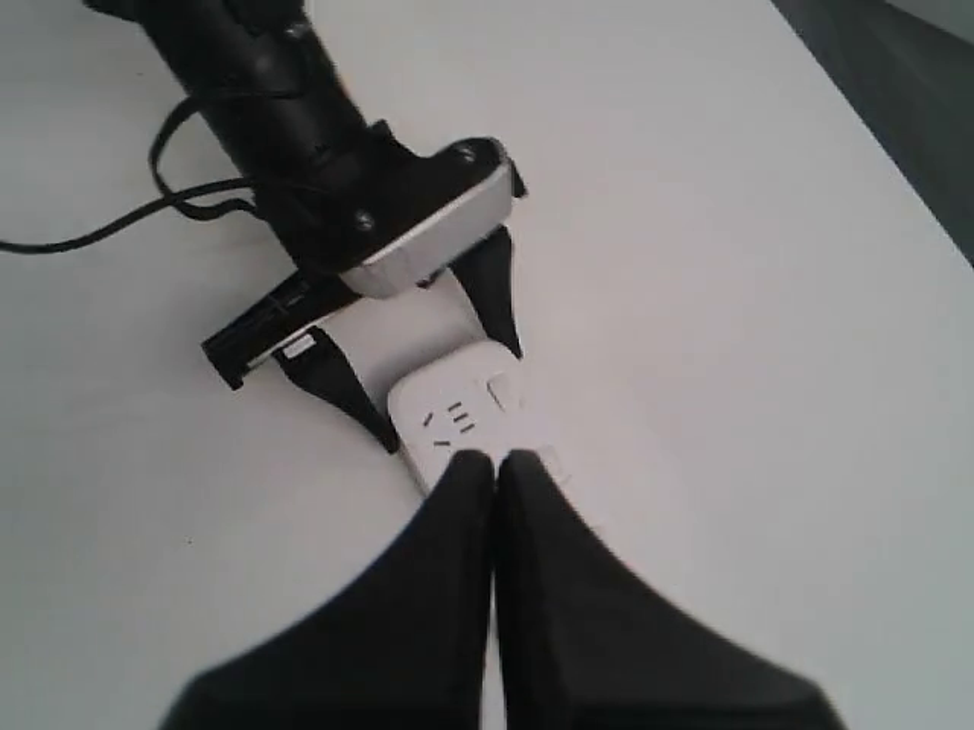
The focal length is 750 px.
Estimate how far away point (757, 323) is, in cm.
44.2
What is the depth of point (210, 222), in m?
0.447
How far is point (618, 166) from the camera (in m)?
0.483
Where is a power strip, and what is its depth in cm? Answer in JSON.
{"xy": [464, 402], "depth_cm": 35.6}
